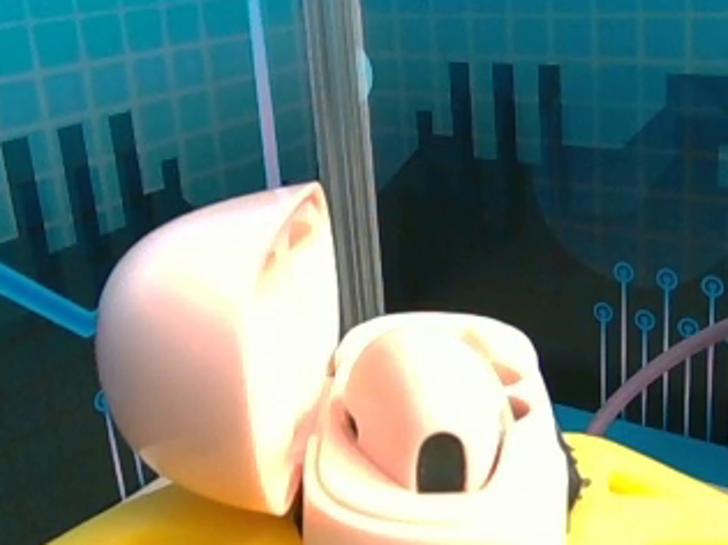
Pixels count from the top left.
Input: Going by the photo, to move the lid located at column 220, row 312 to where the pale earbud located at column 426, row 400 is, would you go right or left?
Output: right
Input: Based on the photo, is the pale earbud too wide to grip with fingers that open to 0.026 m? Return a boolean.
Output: False
